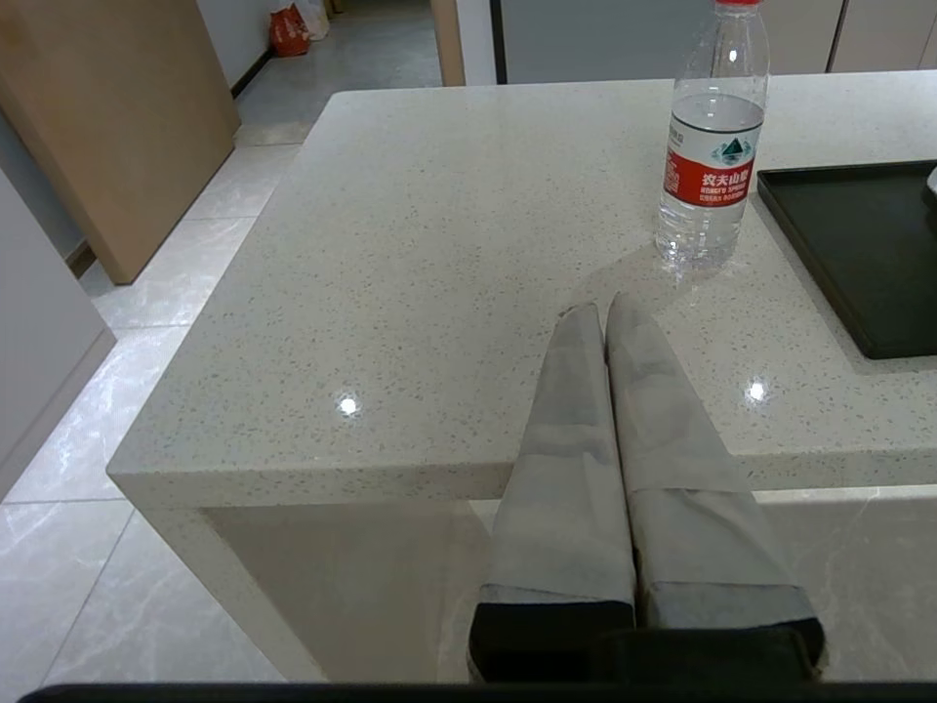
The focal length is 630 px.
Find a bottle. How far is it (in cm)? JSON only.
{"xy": [723, 79], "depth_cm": 39.5}
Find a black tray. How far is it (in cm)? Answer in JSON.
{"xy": [927, 291], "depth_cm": 45.9}
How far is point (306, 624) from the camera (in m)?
0.559
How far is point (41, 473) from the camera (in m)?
1.548
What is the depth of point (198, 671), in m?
1.176
